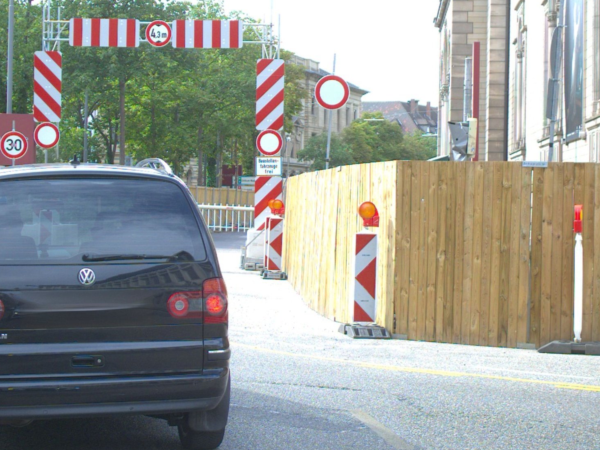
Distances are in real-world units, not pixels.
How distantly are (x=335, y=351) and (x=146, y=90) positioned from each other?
42.2 m

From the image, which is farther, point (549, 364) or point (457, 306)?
point (457, 306)

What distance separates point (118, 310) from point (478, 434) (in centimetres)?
306

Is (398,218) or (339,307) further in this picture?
(339,307)

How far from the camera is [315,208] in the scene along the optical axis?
77.1ft

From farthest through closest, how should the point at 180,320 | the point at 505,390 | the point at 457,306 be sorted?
the point at 457,306 > the point at 505,390 > the point at 180,320

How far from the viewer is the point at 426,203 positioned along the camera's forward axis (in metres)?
15.7

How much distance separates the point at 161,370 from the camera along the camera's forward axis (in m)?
7.36

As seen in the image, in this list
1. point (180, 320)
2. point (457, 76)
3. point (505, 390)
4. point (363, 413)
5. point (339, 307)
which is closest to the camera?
point (180, 320)

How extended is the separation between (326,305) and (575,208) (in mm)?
5789

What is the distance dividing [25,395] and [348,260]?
1117cm

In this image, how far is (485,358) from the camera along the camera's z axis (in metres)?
14.1

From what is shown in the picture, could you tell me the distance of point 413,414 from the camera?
33.1 feet

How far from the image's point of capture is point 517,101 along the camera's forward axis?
158ft

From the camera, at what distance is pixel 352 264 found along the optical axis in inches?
709

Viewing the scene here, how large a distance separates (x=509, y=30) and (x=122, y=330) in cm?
4212

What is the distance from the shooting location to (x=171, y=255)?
7.45m

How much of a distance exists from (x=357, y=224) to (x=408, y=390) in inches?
260

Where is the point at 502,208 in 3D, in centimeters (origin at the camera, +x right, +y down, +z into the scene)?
(220, -18, 1522)

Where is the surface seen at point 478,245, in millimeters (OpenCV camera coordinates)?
(1950, 227, 15317)

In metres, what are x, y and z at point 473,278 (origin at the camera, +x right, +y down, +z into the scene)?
(1.90, 0.58, 15.38)

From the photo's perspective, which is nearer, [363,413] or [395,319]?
[363,413]

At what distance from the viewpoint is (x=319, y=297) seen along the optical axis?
2082 cm
